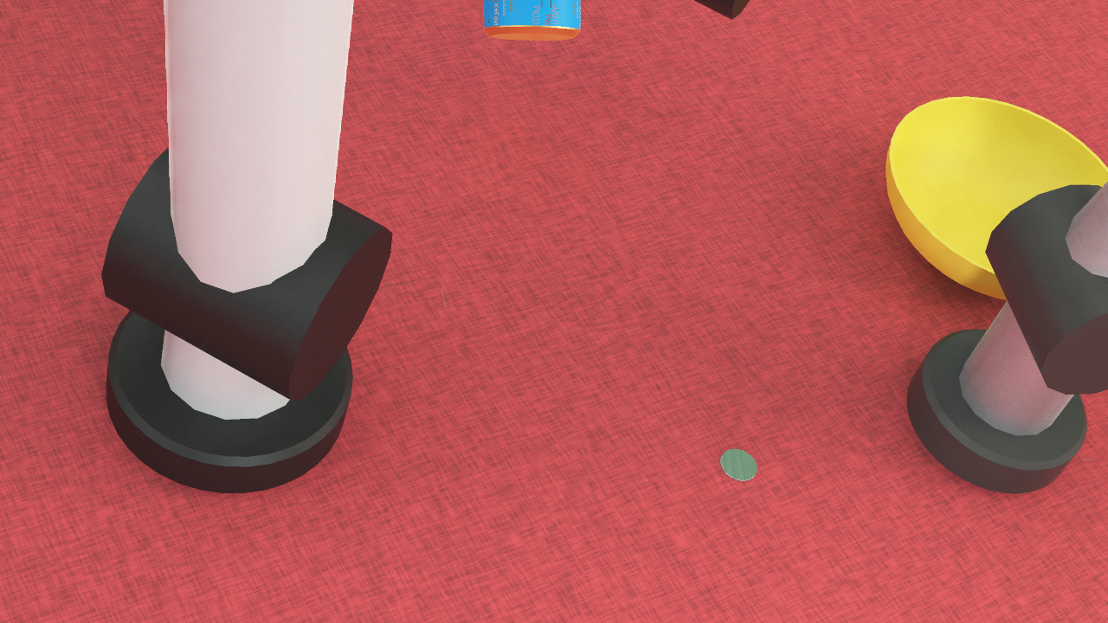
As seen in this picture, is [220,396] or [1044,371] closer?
[220,396]

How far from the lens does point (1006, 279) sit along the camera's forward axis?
1098mm

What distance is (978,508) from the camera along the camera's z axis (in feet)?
3.777

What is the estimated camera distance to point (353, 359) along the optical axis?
1.107 meters

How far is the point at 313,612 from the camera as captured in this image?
0.988 m

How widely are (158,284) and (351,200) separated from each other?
0.273 m

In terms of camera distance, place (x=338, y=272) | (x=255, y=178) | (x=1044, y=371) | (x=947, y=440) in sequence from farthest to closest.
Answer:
(x=947, y=440) > (x=1044, y=371) > (x=338, y=272) > (x=255, y=178)

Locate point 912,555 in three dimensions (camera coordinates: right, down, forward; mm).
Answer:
(224, 152, 1114)

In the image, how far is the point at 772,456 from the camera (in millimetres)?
1138

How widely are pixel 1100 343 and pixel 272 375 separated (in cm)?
48.6

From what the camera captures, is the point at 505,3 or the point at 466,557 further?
the point at 505,3

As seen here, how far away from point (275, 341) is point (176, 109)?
15.1cm

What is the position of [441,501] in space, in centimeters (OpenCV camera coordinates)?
(-6.7, 11.2, 105.5)

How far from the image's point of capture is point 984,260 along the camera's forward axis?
1.298m

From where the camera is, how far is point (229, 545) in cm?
100.2

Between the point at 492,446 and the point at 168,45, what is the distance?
377 millimetres

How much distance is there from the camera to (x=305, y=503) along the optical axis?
103.2cm
